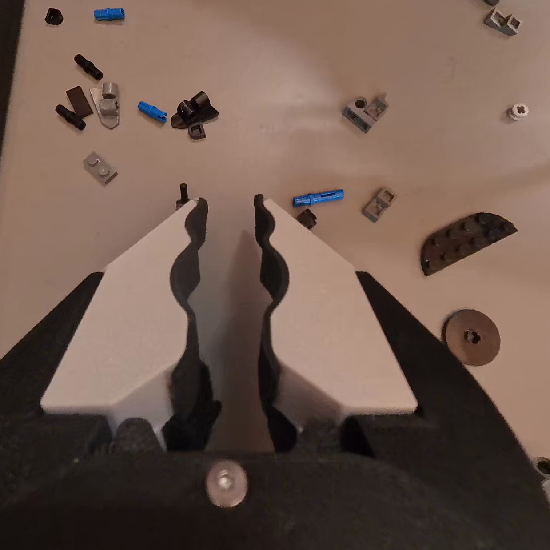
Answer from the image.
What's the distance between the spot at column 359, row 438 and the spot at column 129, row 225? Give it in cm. Approx. 13.7 cm
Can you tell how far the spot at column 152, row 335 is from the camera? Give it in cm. Approx. 7.5 cm
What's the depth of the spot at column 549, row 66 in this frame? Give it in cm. Approx. 19.5 cm
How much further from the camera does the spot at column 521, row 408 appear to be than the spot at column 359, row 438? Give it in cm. Approx. 10.8 cm
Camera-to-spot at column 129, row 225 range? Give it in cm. Approx. 16.2 cm
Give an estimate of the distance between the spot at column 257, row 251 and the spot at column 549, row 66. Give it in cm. Approx. 18.1 cm
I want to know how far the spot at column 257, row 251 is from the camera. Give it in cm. Approx. 16.8 cm
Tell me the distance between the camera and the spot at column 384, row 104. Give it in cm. Approx. 17.7 cm
